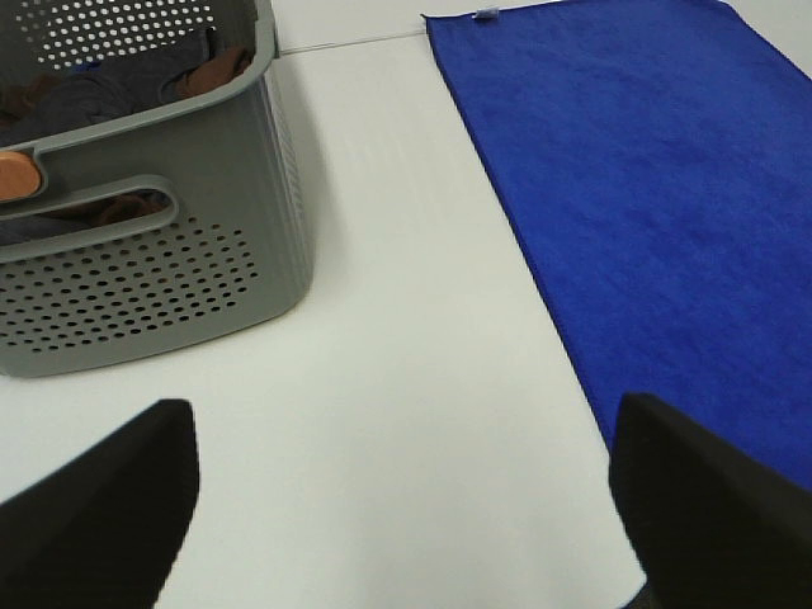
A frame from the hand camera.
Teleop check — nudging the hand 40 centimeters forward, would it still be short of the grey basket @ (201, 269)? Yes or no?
No.
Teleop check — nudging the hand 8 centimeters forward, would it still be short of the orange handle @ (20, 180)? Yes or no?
Yes.
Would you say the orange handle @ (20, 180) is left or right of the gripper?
Left.
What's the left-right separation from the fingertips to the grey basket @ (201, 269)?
Left: 12.1 centimeters.
